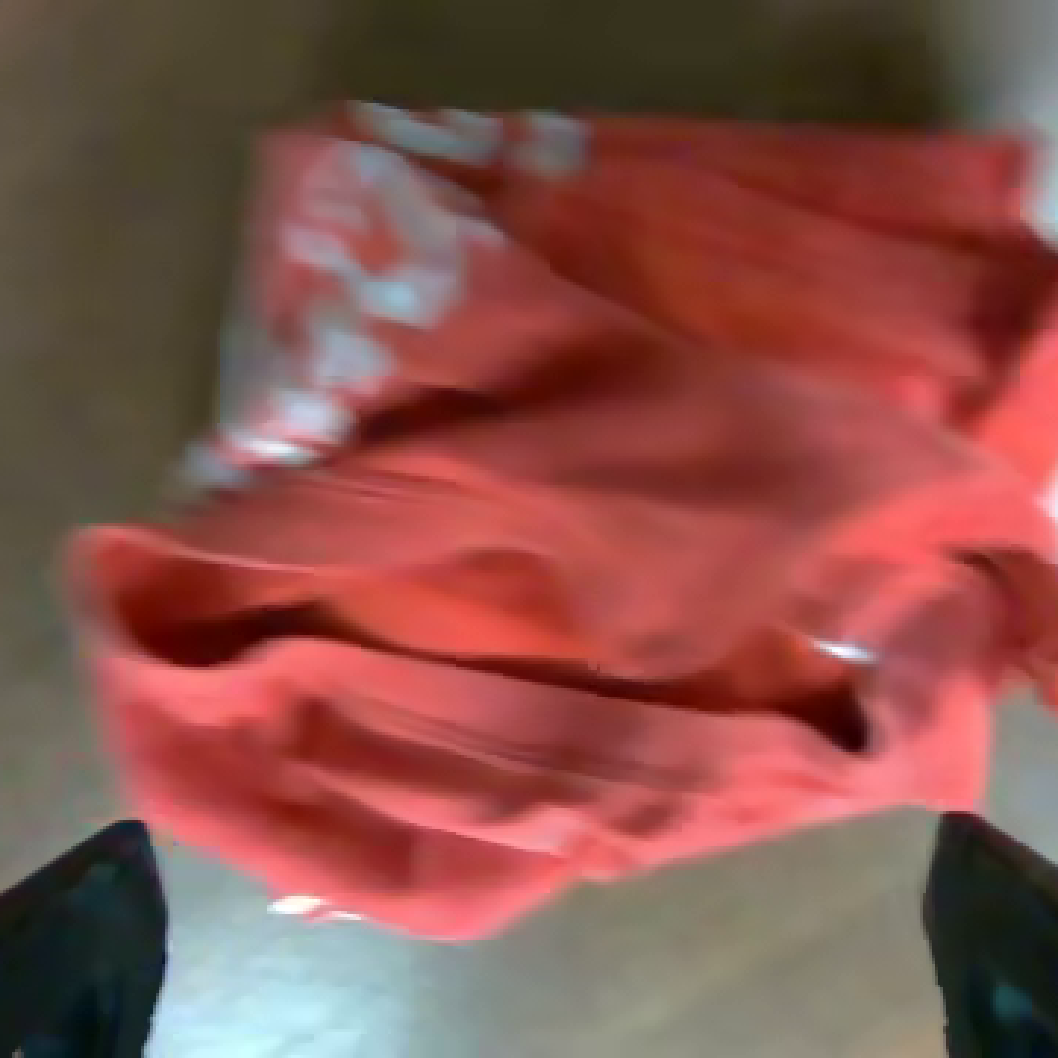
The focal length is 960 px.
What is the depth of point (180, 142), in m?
0.238
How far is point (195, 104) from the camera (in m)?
0.236
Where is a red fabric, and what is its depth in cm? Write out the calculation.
Pixel: (474, 689)
Edge pixels: (606, 874), (632, 122)
Span in the image = √((632 - 606)² + (874 - 122)²) = 752 px
Real span ≈ 17.6 cm
Distance from the camera = focal length × real span / span in the image = 960 × 17.6 / 752 = 22.5 cm
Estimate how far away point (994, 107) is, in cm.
24.5
